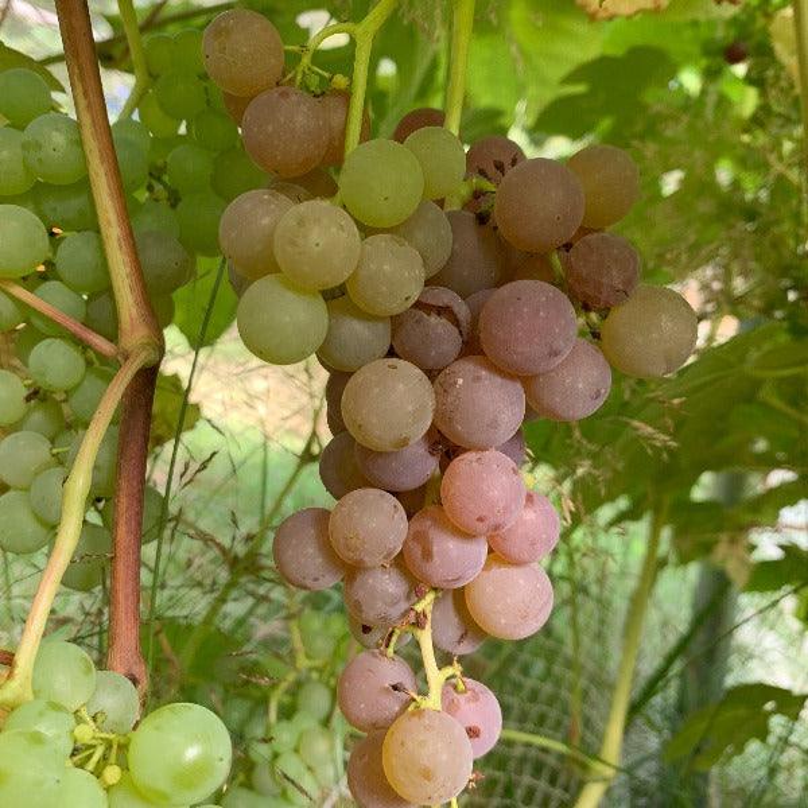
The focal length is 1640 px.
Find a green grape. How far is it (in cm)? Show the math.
Position in the image: (179, 753)
Edges: (132, 775), (226, 733)
Size in pixels = sqrt((226 - 132)^2 + (775 - 733)^2) = 103 px
Physical size: about 1.7 cm
Distance from the camera = focal length * physical size / size in pixels = 1640 * 1.7 / 103 = 27.1 cm
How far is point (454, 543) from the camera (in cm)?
30.4
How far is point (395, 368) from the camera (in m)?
0.296
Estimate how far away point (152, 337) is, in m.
0.327
